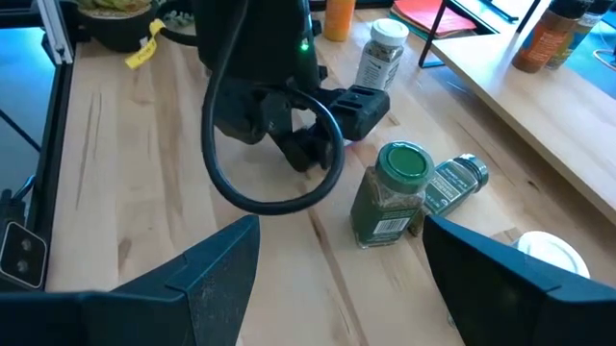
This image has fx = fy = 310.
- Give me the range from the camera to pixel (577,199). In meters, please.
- 0.384 m
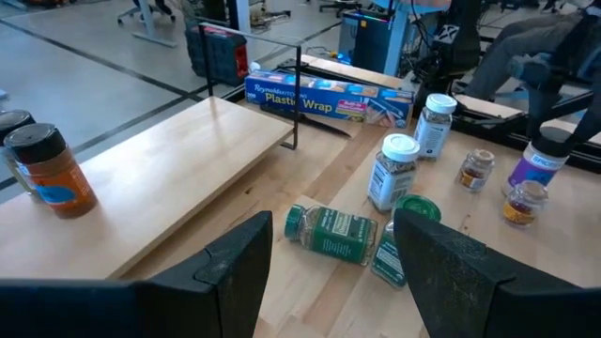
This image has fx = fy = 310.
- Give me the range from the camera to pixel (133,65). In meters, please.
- 2.883 m
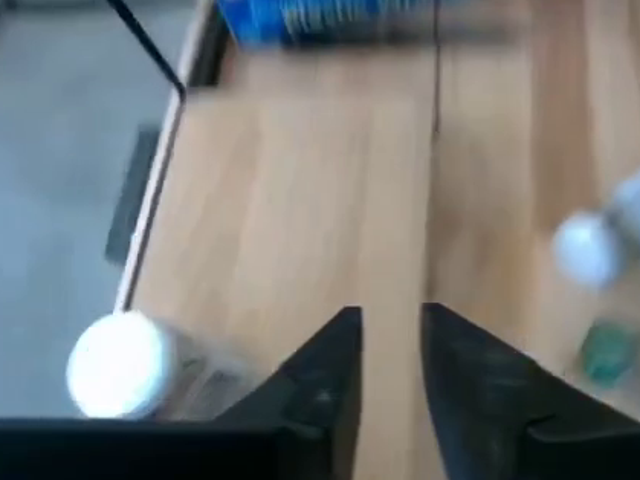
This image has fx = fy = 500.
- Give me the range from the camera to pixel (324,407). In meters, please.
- 0.062 m
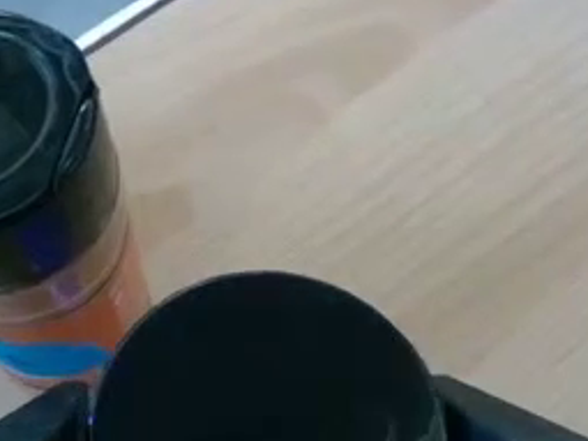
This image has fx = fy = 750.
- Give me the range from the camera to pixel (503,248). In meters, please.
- 0.229 m
